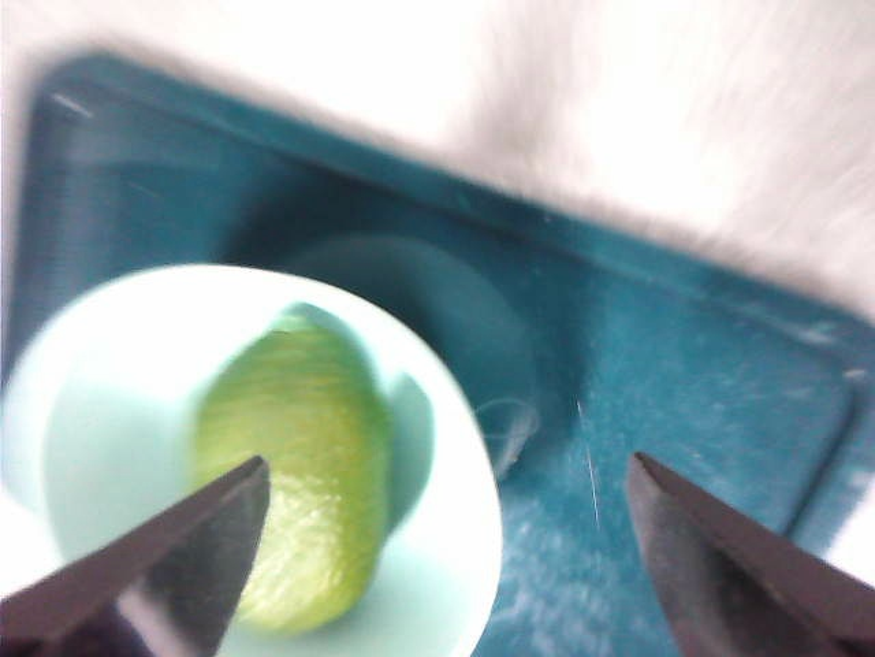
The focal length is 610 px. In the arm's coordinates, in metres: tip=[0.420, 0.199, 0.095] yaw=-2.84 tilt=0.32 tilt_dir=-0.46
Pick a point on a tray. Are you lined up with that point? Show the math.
Tray: at (682, 383)
Spot straight below the gripper: (470, 446)
Gap right in the image ~ 0.050 m
Gap up in the image ~ 0.007 m
Image right, in the arm's axes = (cos(yaw), sin(yaw)) = (cos(-2.84), sin(-2.84)) = (-0.955, -0.297)
Image up, in the arm's axes = (-sin(yaw), cos(yaw)) = (0.297, -0.955)
Move = gap right * image right + gap up * image up = 0.050 * (-0.955, -0.297) + 0.007 * (0.297, -0.955) = (-0.046, -0.022) m
Target = tip + move = (0.420, 0.199) + (-0.046, -0.022) = (0.374, 0.177) m
Distance to move = sqrt((-0.046)**2 + (-0.022)**2) = 0.051 m
Lined up (within 0.02 m)? 0.051 >= 0.02, so no
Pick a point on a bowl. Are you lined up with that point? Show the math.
Bowl: at (451, 548)
Spot straight below the gripper: (470, 446)
Gap right in the image ~ -0.008 m
Gap up in the image ~ -0.035 m
Image right, in the arm's axes = (cos(yaw), sin(yaw)) = (cos(-2.84), sin(-2.84)) = (-0.955, -0.297)
Image up, in the arm's axes = (-sin(yaw), cos(yaw)) = (0.297, -0.955)
Move = gap right * image right + gap up * image up = -0.008 * (-0.955, -0.297) + (-0.035) * (0.297, -0.955) = (-0.003, 0.036) m
Target = tip + move = (0.420, 0.199) + (-0.003, 0.036) = (0.417, 0.235) m
Distance to move = sqrt((-0.003)**2 + 0.036**2) = 0.036 m
Lined up (within 0.02 m)? 0.036 >= 0.02, so no
